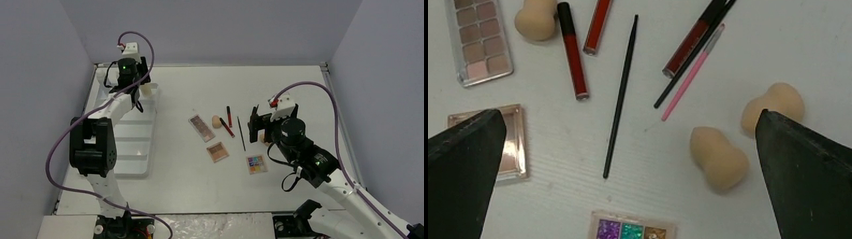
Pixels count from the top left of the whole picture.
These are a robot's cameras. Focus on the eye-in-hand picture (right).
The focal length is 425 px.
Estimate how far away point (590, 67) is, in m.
0.41
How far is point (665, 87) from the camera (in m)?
0.40
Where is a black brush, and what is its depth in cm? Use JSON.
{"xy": [621, 96], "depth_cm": 39.6}
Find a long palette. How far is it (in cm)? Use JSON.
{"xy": [478, 24], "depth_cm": 42.8}
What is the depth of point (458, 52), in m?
0.42
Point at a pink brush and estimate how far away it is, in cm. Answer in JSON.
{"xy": [692, 71], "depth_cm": 40.4}
